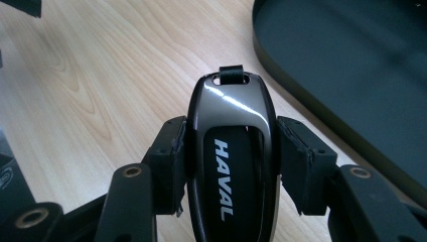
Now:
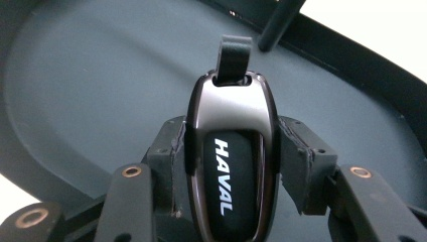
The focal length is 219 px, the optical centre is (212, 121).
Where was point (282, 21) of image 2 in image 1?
out of view
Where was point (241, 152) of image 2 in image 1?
moved
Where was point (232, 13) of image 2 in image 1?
[417, 4]
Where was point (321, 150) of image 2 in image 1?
on the gripper
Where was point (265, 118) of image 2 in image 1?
moved
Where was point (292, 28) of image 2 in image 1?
out of view
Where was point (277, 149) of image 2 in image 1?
on the gripper
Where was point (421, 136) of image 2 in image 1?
out of view
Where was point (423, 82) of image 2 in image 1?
out of view
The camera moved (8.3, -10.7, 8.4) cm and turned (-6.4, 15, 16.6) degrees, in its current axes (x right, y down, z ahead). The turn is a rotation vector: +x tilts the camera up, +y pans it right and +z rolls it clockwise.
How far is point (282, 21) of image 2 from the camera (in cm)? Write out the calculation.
In image 1: out of view, so can't triangulate
Depth ~ 11.8 cm
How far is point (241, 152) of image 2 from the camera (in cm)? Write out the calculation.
In image 1: it moved, so can't triangulate
Depth ~ 8.9 cm
